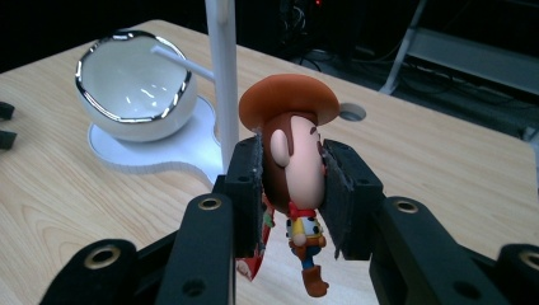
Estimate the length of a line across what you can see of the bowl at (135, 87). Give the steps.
True span ≈ 12.9 cm
Opposite edges: (110, 34), (162, 138)
Apparent span = √((162 - 110)² + (138 - 34)²) = 116 px
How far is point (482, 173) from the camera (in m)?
0.355
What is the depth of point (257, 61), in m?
0.549
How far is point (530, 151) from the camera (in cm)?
39.0
